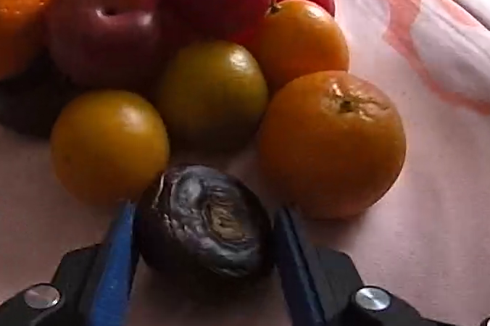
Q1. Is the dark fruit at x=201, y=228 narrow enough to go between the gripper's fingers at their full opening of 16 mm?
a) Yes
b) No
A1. b) No

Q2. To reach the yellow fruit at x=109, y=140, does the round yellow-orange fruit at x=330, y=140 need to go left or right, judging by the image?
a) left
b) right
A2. a) left

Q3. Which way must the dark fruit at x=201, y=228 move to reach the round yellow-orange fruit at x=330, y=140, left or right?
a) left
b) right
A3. b) right

